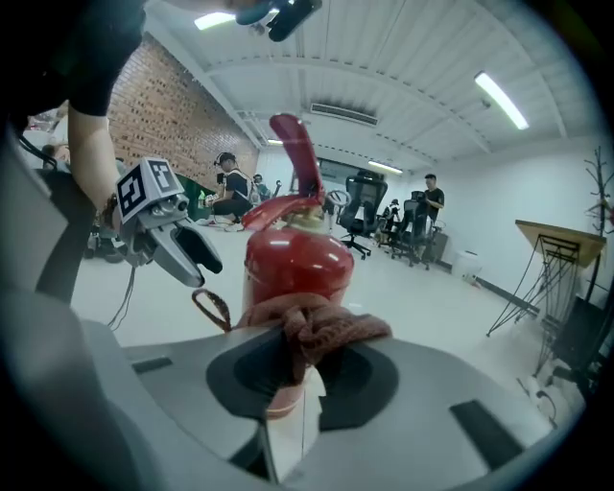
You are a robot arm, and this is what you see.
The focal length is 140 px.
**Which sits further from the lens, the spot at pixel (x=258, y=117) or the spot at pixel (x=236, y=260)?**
the spot at pixel (x=258, y=117)

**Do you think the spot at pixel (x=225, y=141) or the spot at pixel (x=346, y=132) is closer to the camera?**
the spot at pixel (x=225, y=141)

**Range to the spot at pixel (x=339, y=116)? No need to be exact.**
2.3 meters

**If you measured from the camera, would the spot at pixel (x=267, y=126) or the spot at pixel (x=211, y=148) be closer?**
the spot at pixel (x=211, y=148)

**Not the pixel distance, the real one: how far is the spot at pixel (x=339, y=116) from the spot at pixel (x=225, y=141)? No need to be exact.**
2.6 meters

